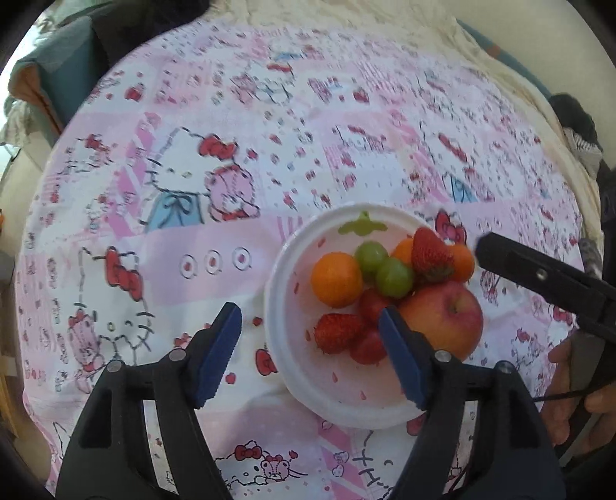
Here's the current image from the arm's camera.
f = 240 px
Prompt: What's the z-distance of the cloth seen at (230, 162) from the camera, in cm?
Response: 21 centimetres

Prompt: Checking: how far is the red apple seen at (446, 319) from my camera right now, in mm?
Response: 138 millimetres

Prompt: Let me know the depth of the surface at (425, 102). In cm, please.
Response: 33 centimetres

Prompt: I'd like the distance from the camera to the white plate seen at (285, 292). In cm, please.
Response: 18 centimetres

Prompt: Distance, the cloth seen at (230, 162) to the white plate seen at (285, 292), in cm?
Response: 13 centimetres

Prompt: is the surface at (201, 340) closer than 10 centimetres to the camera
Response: yes

